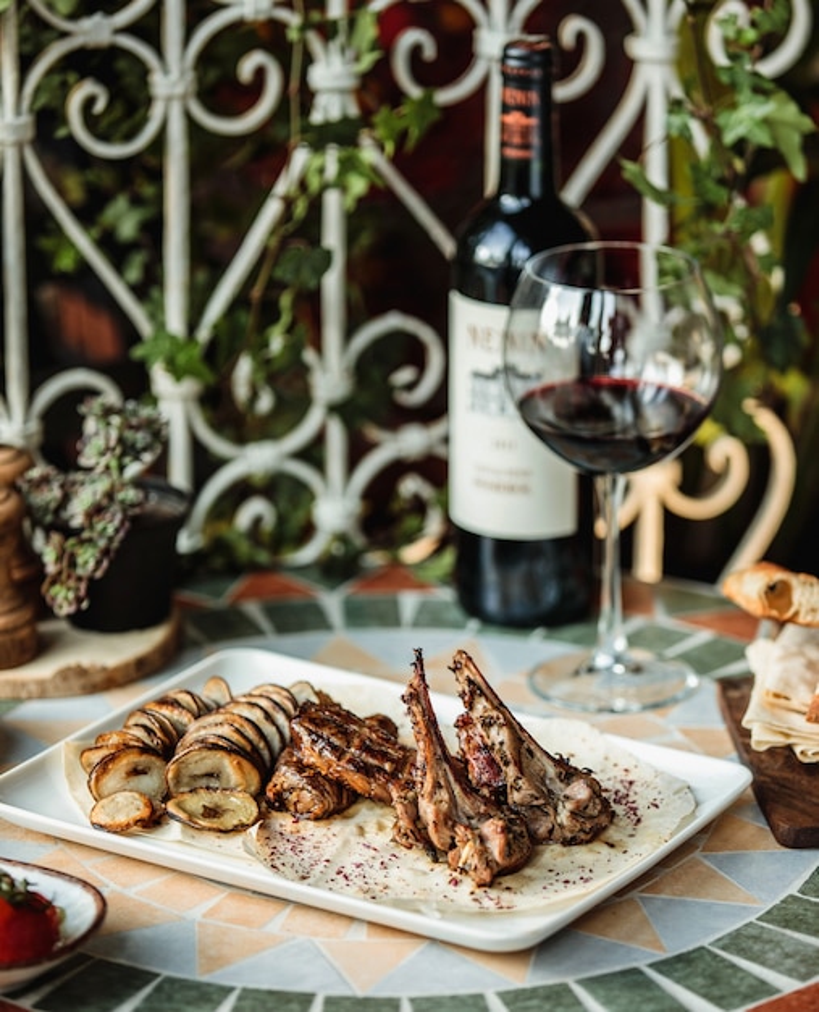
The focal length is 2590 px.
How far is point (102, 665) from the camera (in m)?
1.29
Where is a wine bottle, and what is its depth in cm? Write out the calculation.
Position in the image: (483, 419)
Opposite edges: (512, 46), (512, 623)
Size in the image = 623 − 46 = 577 px
Actual size ≈ 29.1 cm
Depth = focal length × actual size / size in the image = 2590 × 29.1 / 577 = 130.6 cm
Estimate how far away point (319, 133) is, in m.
1.37
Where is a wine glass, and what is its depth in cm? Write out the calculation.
Position in the image: (614, 414)
Opposite edges: (611, 243), (614, 712)
Size in the image = √((614 − 611)² + (712 − 243)²) = 469 px
Actual size ≈ 22.4 cm
Depth = focal length × actual size / size in the image = 2590 × 22.4 / 469 = 123.7 cm
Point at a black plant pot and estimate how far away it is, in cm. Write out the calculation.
Position in the image: (139, 568)
Opposite edges: (109, 631), (178, 489)
Size in the image = √((178 − 109)² + (631 − 489)²) = 158 px
Actual size ≈ 8.0 cm
Depth = focal length × actual size / size in the image = 2590 × 8.0 / 158 = 131.1 cm
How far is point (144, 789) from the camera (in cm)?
112.6
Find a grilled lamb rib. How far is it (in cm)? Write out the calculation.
Position in the image: (453, 802)
Opposite edges: (415, 652), (491, 880)
Size in the image = √((491 − 415)² + (880 − 652)²) = 240 px
Actual size ≈ 10.0 cm
Depth = focal length × actual size / size in the image = 2590 × 10.0 / 240 = 107.9 cm
